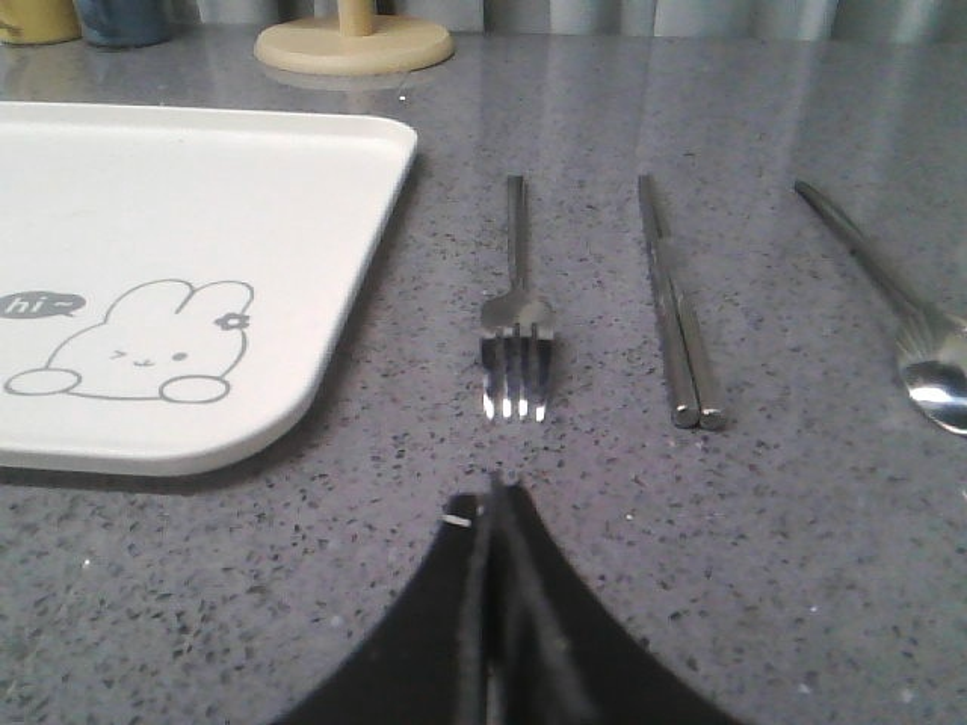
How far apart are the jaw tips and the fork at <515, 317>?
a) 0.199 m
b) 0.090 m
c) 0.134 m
c
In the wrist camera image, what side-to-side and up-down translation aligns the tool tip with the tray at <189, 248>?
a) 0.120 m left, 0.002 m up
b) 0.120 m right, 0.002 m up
a
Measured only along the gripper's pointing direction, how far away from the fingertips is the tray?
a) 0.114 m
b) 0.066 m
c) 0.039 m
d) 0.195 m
d
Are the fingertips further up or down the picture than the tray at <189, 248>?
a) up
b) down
b
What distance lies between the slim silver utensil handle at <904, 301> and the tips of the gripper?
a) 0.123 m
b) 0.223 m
b
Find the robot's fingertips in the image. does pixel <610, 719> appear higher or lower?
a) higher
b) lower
b
